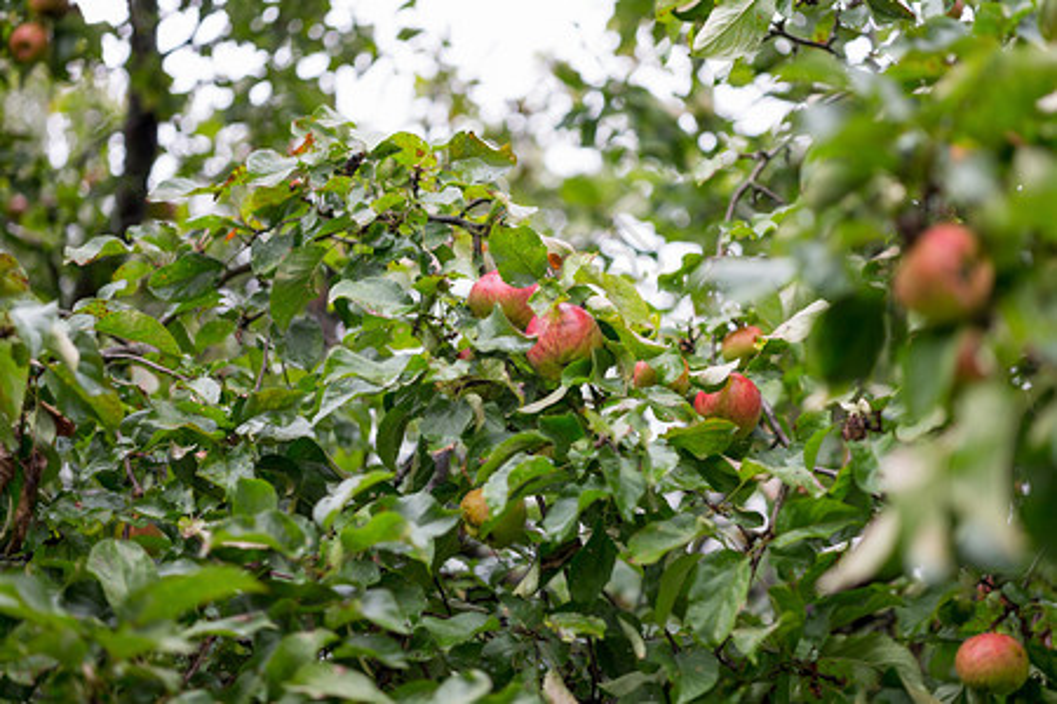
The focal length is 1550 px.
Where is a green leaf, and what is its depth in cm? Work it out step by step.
Location: (191, 592)
Endpoints: (130, 604), (252, 578)
Apparent size = √((252 - 130)² + (604 - 578)²) = 125 px
Actual size ≈ 8.0 cm
Distance = focal length · actual size / apparent size = 1550 · 8.0 / 125 = 99.2 cm
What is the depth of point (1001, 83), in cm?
76.7
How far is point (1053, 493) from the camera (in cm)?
75.9
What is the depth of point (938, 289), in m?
0.76
